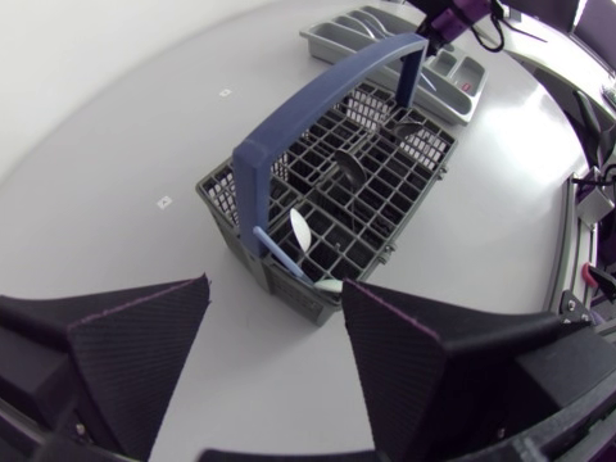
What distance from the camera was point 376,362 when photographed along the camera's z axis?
75 millimetres

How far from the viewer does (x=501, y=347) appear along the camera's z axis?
39mm

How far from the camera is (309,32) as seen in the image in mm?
475

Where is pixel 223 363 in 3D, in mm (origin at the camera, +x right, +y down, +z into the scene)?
(-84, 138, 269)

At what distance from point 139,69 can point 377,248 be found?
0.633m

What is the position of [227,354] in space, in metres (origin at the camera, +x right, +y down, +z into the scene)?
(-0.080, 0.129, 0.273)

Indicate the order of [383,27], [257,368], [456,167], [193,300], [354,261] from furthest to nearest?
1. [383,27]
2. [456,167]
3. [257,368]
4. [354,261]
5. [193,300]

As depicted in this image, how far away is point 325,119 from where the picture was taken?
0.262 m

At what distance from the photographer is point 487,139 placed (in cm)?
44.0

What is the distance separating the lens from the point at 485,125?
459 millimetres

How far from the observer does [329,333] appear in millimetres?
290

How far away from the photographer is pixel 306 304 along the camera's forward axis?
247 millimetres

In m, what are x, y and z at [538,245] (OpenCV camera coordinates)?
(0.358, 0.031, 0.347)

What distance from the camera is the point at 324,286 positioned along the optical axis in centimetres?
18.3

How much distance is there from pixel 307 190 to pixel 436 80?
41.5 centimetres

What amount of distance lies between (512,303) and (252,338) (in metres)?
0.328

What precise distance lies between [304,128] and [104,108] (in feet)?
1.763

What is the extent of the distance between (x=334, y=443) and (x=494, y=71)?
862 mm

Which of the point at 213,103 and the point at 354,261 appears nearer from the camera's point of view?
the point at 354,261

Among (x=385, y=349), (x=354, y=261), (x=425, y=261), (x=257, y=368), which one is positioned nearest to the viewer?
(x=385, y=349)

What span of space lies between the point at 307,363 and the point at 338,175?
7.36 inches

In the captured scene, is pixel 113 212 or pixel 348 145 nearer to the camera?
pixel 348 145
